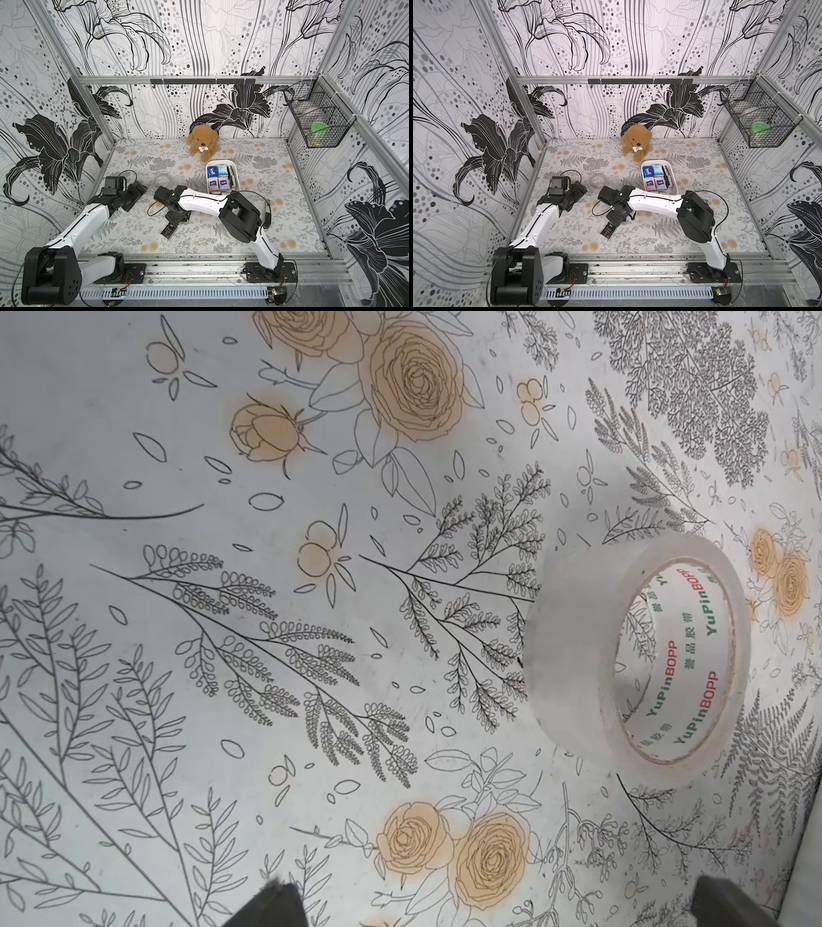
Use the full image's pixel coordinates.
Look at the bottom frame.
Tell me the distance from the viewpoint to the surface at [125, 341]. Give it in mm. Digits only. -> 143
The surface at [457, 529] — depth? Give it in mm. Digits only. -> 183
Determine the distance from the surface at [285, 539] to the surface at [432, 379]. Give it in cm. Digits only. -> 7.8
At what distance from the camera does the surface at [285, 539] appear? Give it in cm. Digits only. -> 16.0
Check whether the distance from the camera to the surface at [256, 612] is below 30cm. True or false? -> True.
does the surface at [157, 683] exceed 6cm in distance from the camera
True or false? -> True.
